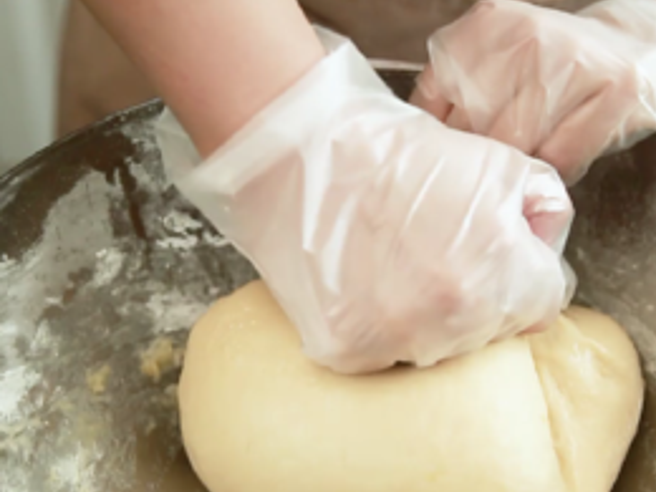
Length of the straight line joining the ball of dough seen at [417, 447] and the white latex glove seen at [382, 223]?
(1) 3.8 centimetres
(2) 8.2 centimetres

2

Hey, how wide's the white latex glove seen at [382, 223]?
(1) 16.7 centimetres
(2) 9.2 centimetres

2

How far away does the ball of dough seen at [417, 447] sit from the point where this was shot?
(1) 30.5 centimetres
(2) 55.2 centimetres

2

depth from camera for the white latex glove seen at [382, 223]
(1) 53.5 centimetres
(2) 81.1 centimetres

1

